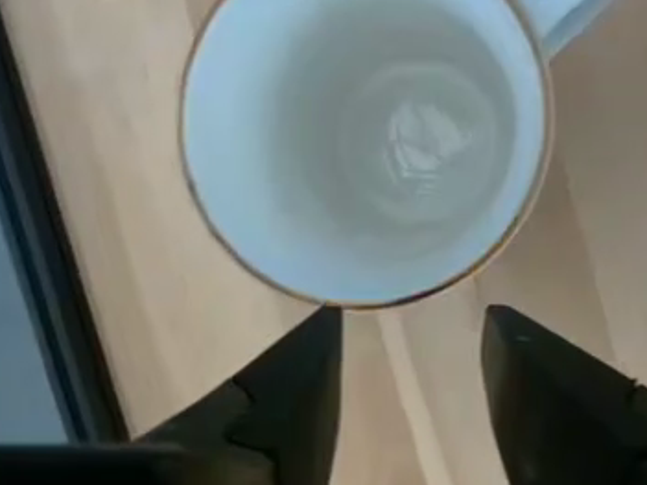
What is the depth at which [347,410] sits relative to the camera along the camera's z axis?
0.913 feet

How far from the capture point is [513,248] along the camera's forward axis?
24.8cm

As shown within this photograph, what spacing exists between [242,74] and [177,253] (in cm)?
14.9

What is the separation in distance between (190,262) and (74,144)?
3.36 inches

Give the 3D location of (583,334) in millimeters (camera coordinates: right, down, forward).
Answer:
(109, 39, 244)

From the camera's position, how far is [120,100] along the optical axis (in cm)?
29.5

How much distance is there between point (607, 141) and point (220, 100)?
16.0cm

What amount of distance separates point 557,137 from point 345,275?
13.3 cm

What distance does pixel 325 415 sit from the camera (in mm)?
82

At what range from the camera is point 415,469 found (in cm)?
27.2

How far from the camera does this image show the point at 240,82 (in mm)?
163

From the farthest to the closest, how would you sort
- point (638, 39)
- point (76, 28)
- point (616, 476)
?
point (76, 28), point (638, 39), point (616, 476)

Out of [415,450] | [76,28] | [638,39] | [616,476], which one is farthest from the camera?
[76,28]

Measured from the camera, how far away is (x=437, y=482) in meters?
0.270

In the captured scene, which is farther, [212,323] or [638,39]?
[212,323]

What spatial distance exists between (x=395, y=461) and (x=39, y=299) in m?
0.192

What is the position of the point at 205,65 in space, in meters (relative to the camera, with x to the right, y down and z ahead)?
(-0.031, -0.046, 0.157)

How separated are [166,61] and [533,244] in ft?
0.618

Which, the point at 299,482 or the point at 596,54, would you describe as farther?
the point at 596,54

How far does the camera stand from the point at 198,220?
0.951ft

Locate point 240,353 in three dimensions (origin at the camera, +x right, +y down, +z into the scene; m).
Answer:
(-0.039, 0.053, 0.291)

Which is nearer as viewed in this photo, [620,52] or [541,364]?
[541,364]

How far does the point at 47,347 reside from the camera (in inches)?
12.09
